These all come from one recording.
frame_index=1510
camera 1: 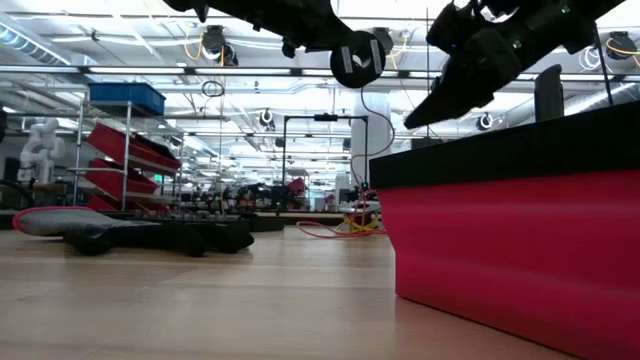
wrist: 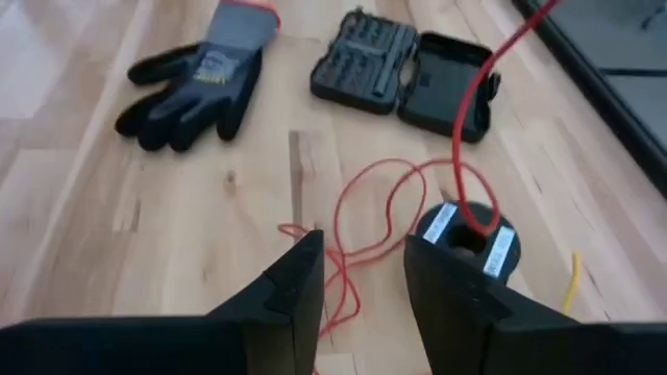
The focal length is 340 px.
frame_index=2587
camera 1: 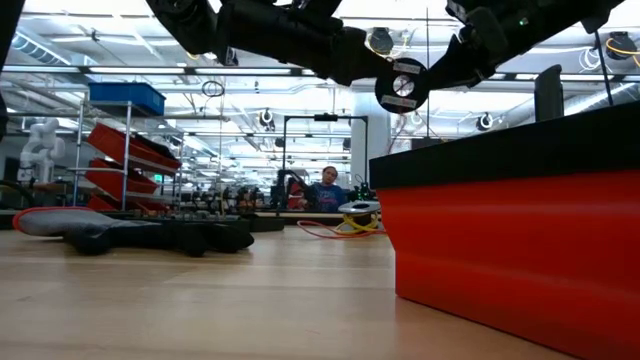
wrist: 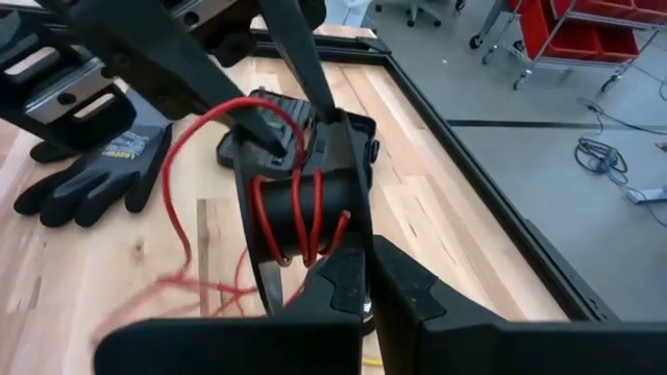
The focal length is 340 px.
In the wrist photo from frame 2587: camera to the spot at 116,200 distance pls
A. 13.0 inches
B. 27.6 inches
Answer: A
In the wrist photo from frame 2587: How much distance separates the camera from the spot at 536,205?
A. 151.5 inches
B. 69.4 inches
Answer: B
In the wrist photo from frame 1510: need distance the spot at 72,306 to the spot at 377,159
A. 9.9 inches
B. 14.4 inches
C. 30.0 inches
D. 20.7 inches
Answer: A
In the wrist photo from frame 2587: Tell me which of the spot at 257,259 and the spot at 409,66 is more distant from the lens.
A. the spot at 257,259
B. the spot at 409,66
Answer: B
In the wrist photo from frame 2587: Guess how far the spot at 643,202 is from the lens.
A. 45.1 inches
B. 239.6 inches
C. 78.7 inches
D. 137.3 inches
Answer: C
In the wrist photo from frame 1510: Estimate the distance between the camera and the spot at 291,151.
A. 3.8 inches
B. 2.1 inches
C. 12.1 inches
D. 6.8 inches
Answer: C
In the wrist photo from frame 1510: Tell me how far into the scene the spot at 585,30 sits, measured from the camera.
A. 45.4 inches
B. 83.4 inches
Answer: B
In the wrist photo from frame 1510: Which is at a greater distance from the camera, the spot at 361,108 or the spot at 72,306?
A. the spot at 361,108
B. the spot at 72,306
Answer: A
